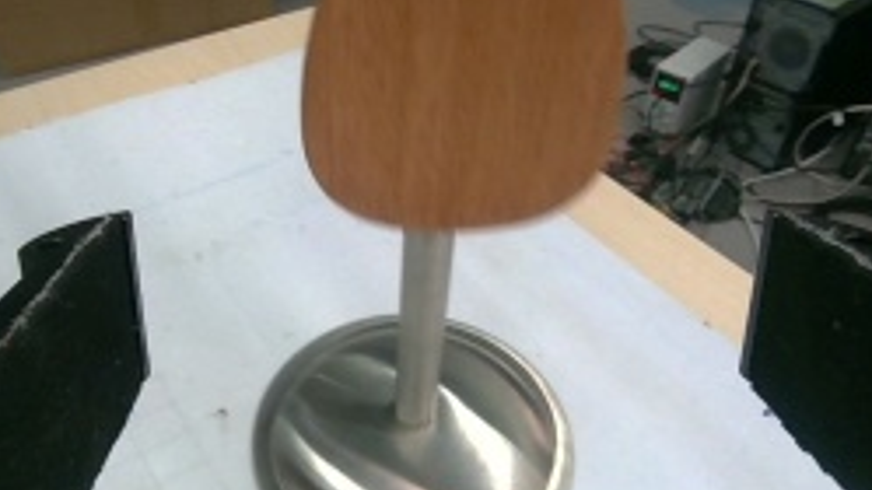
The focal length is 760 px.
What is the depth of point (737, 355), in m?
0.396
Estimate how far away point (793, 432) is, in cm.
9.1
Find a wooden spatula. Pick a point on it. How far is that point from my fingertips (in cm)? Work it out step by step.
Where the fingertips would meet: pixel (423, 281), depth ~ 11.2 cm
Wooden spatula: pixel (464, 47), depth ~ 17.2 cm
Ahead = object depth - fingertip depth = 17.2 - 11.2 = 6.0 cm
Right of the fingertips ~ 1.4 cm
Down from the fingertips ~ -4.9 cm
Distance = sqrt(ahead**2 + right**2 + down**2) = sqrt(6.0**2 + 1.4**2 + (-4.9)**2) = 7.9 cm
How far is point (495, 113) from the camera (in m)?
0.182
